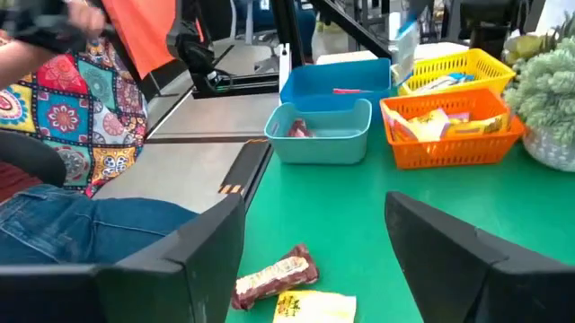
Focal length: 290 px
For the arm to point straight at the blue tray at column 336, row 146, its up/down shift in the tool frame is 6.9 centimetres down.
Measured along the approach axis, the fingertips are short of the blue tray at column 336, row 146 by 28.7 centimetres.
